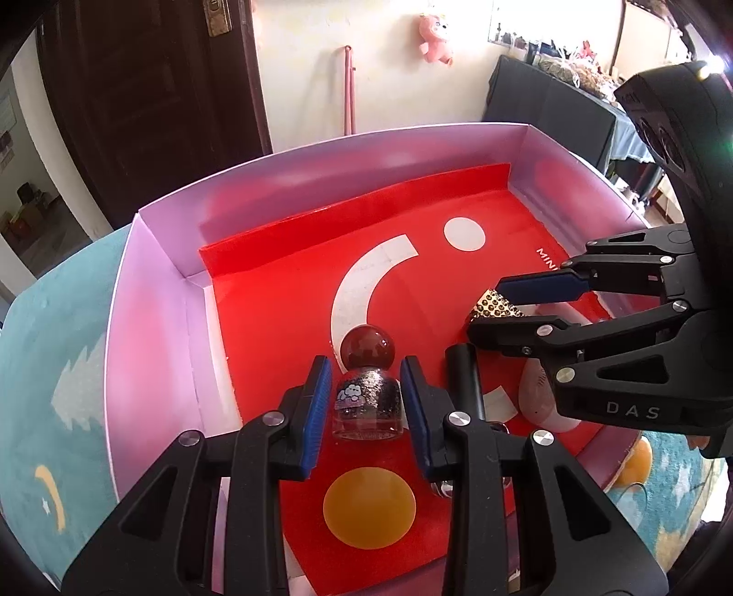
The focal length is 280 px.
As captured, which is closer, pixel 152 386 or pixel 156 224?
pixel 152 386

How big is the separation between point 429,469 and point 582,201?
227mm

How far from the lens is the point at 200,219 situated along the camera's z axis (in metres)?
0.14

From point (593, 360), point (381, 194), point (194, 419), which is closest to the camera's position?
point (593, 360)

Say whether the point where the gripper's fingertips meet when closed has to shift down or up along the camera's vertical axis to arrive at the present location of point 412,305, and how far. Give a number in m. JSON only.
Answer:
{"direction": "up", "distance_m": 0.028}

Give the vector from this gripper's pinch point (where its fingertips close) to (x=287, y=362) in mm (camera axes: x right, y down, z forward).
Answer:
(-41, 2, 13)

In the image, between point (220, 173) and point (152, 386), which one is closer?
point (152, 386)

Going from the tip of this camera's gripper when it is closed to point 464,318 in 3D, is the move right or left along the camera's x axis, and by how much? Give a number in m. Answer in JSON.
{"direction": "right", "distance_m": 0.059}

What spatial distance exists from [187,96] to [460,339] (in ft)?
2.77

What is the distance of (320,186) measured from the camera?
0.16 meters

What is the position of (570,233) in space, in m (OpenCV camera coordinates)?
(0.179, -0.052, 0.194)

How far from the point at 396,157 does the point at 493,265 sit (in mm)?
98

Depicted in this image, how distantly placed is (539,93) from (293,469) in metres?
1.38

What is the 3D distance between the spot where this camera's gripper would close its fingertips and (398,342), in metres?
0.03

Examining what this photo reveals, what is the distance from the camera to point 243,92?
54.6cm

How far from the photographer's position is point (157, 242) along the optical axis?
0.14 metres

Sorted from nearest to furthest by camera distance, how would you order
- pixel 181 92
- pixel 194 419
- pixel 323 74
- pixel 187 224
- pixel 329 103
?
pixel 194 419, pixel 187 224, pixel 181 92, pixel 323 74, pixel 329 103

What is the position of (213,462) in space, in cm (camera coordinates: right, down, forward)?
(-4.2, 4.8, 6.0)

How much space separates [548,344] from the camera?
9.4 cm

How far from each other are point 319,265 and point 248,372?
0.08 m

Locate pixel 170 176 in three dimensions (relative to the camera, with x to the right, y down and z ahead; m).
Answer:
(-0.643, -0.385, 0.719)

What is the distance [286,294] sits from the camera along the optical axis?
0.543 ft

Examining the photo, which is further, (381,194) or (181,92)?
(181,92)

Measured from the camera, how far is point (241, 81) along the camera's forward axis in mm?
516

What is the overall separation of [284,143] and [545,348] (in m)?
1.17

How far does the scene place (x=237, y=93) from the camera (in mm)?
544

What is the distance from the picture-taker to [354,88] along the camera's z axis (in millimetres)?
893
